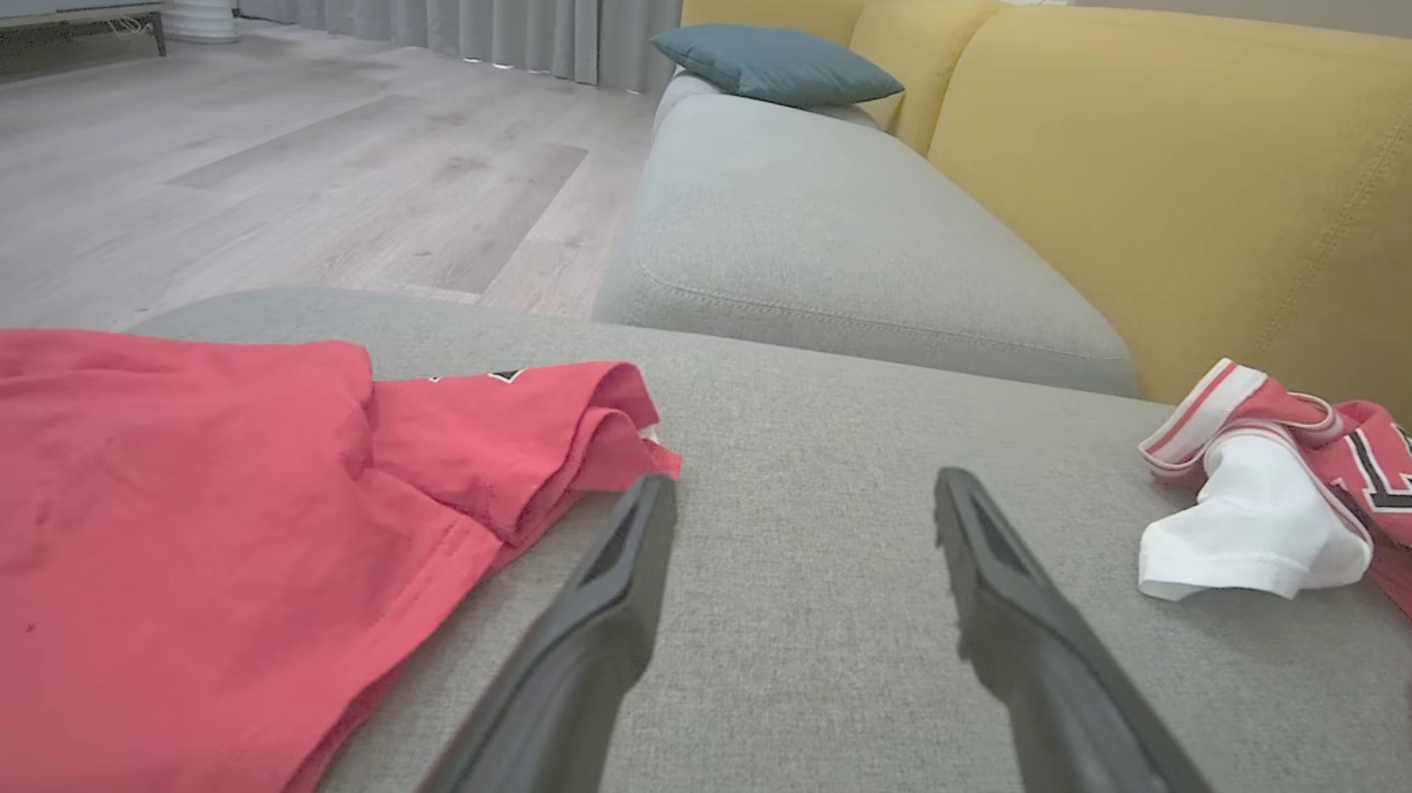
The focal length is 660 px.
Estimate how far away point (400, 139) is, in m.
1.859
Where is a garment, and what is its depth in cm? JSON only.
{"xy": [227, 511], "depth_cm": 18.7}
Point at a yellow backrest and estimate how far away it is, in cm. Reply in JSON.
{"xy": [1301, 192], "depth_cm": 58.5}
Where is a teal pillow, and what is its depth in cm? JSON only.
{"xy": [784, 66], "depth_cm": 151.5}
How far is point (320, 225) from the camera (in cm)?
128.6
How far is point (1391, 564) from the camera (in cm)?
32.0
